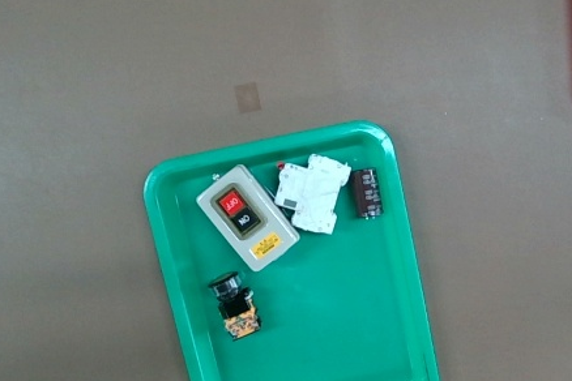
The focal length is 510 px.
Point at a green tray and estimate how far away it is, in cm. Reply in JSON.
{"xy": [340, 356], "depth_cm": 57.3}
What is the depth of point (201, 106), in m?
0.536
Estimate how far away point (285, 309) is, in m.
0.562
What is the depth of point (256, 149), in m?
0.523
